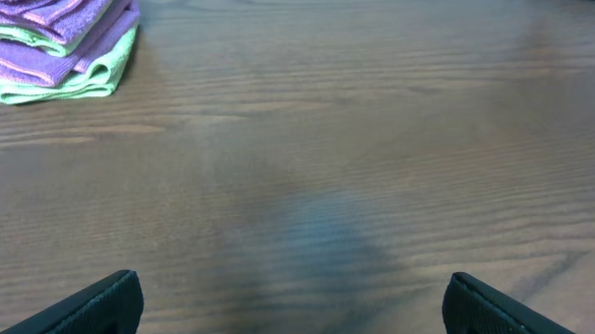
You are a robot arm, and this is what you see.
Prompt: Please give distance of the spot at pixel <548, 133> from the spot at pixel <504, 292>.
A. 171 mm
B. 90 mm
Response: A

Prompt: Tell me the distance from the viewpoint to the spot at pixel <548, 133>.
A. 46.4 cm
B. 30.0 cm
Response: B

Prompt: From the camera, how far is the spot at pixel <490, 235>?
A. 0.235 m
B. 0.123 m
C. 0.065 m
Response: A

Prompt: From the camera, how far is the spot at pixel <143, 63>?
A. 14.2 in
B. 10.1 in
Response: A

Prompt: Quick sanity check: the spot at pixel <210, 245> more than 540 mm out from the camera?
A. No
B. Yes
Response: A

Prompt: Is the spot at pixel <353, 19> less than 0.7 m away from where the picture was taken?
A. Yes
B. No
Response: A

